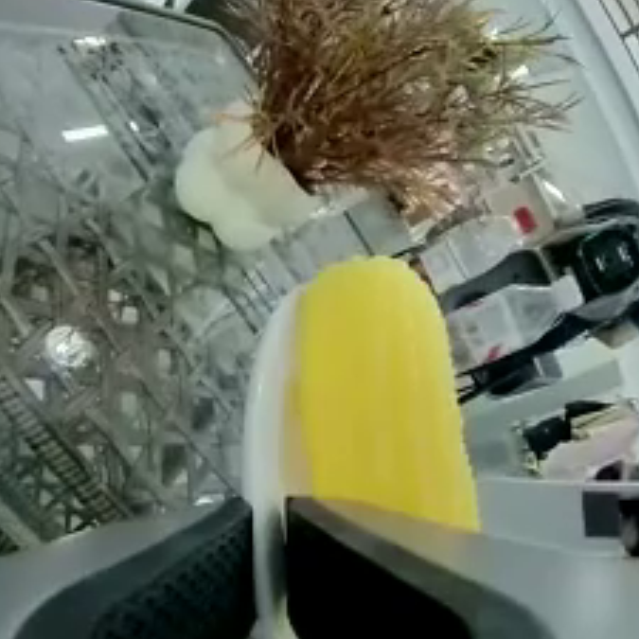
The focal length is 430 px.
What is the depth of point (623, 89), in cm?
325.8
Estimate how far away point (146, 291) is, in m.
0.269
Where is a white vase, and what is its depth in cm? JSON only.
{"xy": [234, 186], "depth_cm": 29.1}
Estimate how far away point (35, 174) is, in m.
0.234
